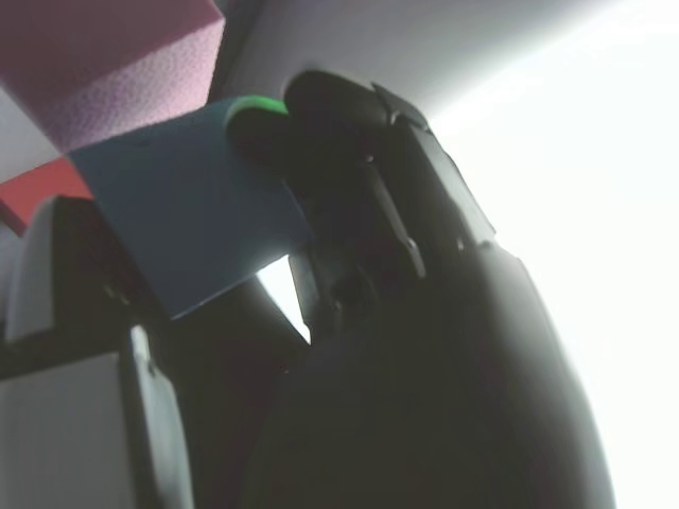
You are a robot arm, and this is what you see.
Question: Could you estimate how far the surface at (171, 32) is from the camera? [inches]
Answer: Depth: 4.3 in.

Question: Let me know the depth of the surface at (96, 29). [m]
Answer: Roughly 0.100 m.

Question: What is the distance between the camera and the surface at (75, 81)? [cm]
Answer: Around 9.7 cm.

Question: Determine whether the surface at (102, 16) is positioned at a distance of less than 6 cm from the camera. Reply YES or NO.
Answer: NO

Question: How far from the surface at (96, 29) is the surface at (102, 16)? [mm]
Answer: Best guess: 5 mm.

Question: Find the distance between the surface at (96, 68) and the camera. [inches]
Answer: 3.9 in or so.

